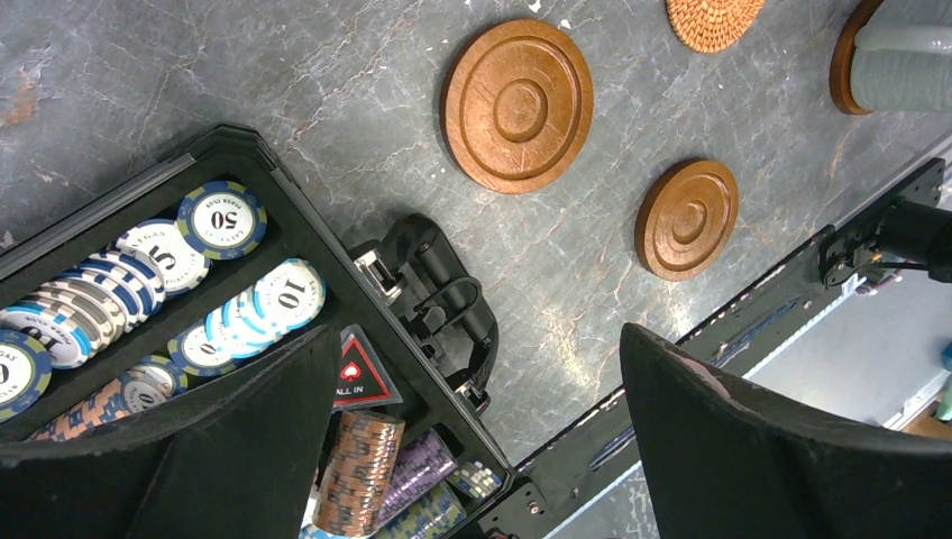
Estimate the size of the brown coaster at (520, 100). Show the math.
Real size ~ 10.8 cm
Edges: (479, 184), (557, 29)
Size in the image = sqrt((557 - 479)**2 + (184 - 29)**2) = 174 px
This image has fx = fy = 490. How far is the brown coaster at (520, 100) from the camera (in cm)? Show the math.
Distance = focal length * real size / size in the image = 490 * 10.8 / 174 = 30.4 cm
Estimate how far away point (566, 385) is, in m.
0.454
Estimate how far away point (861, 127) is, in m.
0.493
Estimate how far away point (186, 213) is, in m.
0.230
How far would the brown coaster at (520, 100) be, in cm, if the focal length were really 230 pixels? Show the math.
Distance = focal length * real size / size in the image = 230 * 10.8 / 174 = 14.3 cm
